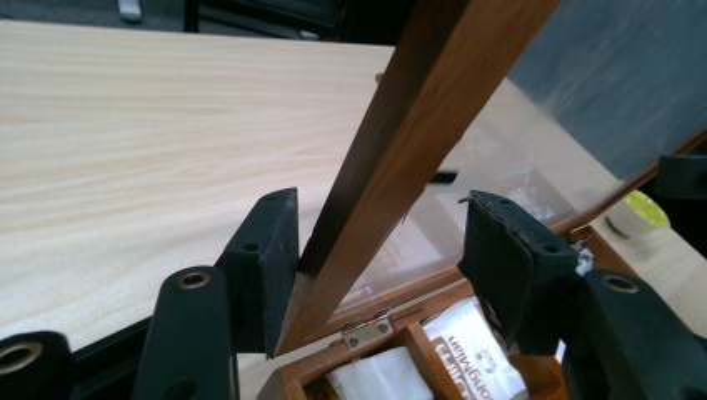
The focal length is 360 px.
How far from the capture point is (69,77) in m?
0.256

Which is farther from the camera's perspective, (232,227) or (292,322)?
(232,227)

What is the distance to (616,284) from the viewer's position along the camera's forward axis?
0.065m

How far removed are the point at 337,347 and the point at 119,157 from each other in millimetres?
186

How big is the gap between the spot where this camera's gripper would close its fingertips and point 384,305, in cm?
6.6

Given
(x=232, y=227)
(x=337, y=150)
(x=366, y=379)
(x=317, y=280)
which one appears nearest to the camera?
(x=317, y=280)

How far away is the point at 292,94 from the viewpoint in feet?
1.113

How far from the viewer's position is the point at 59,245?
18.3 centimetres

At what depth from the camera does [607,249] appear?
10.40 inches

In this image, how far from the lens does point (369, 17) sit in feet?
4.956

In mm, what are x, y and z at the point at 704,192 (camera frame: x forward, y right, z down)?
(192, 187, -4)

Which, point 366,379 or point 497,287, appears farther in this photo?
point 366,379

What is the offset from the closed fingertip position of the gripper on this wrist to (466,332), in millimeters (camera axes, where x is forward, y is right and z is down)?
(80, 51, 64)

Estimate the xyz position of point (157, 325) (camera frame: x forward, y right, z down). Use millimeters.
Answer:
(54, -30, 19)

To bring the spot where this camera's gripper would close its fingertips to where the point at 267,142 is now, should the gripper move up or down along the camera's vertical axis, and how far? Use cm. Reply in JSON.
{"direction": "up", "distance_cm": 5.3}

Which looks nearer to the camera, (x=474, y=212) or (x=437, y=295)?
(x=474, y=212)

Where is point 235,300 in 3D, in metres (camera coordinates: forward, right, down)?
(0.068, -0.022, 0.019)

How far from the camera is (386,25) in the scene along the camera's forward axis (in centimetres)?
152.9

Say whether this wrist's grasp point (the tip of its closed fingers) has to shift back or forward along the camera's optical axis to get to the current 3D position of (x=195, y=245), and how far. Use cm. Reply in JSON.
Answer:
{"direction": "forward", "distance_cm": 9.6}

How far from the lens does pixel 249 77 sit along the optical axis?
0.332 m

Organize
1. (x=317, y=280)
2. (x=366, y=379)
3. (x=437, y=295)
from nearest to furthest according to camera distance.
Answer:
1. (x=317, y=280)
2. (x=366, y=379)
3. (x=437, y=295)

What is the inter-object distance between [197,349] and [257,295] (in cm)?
2.0

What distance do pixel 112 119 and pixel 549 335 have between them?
281 mm

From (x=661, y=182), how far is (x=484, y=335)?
0.131m

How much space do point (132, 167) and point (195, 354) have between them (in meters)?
0.217

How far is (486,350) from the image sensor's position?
0.189 m
